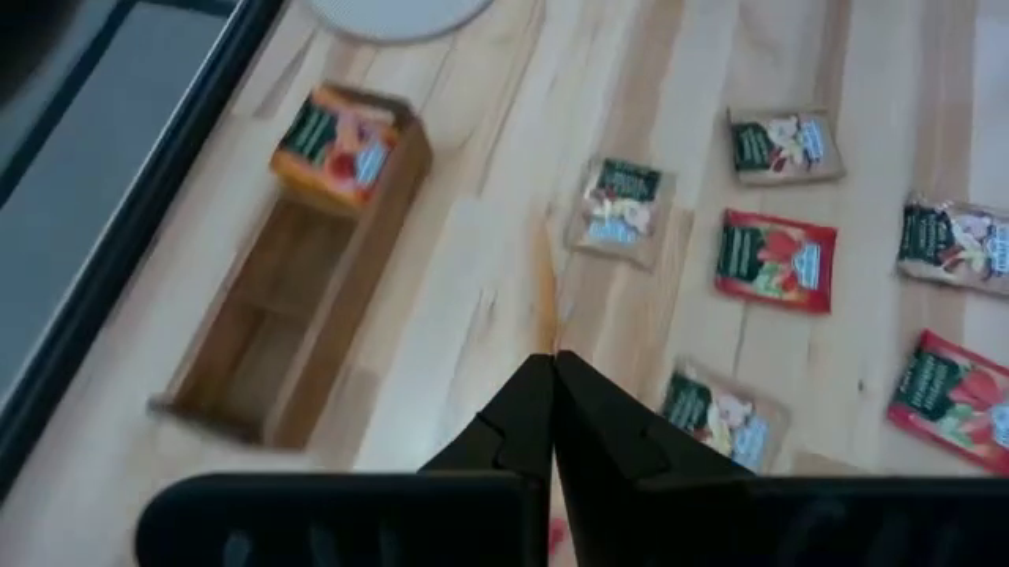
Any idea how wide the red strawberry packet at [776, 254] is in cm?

7.3

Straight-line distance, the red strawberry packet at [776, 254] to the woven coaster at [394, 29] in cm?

36.2

